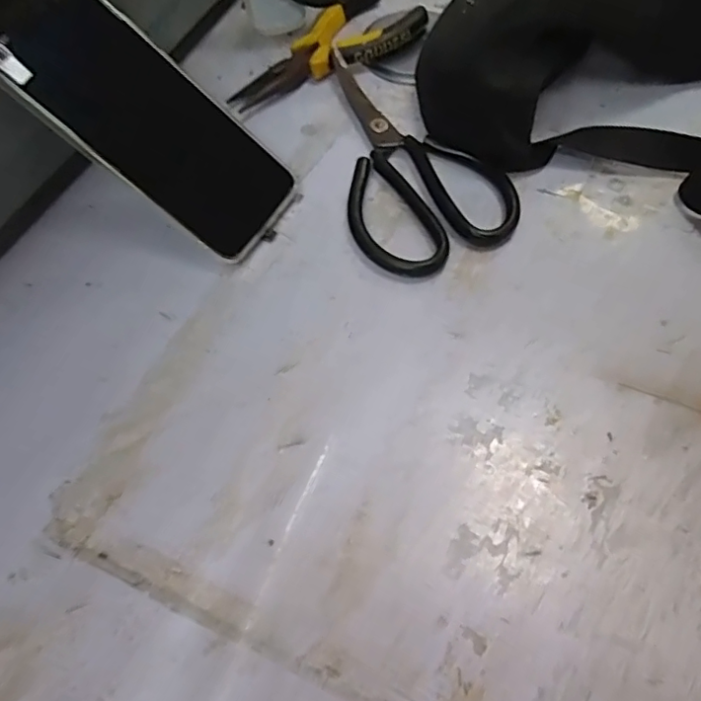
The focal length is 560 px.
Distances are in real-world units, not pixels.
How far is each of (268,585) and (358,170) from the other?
247 millimetres

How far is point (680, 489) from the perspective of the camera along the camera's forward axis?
266mm

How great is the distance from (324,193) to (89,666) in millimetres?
279

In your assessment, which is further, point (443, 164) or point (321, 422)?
point (443, 164)

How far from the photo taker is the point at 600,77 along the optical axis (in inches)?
15.38

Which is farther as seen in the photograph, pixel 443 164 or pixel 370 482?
pixel 443 164

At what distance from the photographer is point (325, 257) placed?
0.342 m

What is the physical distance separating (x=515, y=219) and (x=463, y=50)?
10.3 cm

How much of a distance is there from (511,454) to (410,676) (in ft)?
0.362

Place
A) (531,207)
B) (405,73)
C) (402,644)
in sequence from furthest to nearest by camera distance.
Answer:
(405,73), (531,207), (402,644)

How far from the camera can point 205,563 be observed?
26.9 centimetres

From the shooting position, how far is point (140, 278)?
344mm

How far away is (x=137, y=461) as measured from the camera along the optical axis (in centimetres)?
29.5

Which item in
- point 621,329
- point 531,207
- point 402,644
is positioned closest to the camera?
point 402,644

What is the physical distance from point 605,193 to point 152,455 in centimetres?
31.3

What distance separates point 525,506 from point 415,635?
7.8cm

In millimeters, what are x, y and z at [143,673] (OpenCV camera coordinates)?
(-89, 139, 252)

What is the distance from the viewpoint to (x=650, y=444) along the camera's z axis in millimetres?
277

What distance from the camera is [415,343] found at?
31.1 cm

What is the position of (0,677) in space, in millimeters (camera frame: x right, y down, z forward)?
(-150, 140, 256)

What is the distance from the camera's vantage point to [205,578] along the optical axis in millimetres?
267

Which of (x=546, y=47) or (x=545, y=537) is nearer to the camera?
(x=545, y=537)

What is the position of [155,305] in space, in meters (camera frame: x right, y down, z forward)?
(-0.113, -0.027, 0.335)
